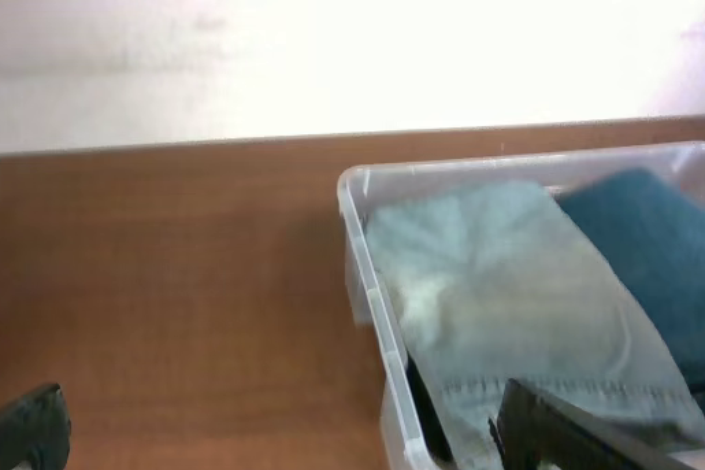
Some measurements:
How far in front of the end effector tip, along its axis, is the dark blue cloth at (656, 233)?
A) 183 millimetres
B) 280 millimetres
C) 120 millimetres
B
Right or left: which way to slide the gripper toward the dark blue cloth at (656, 233)?
A) right
B) left
A
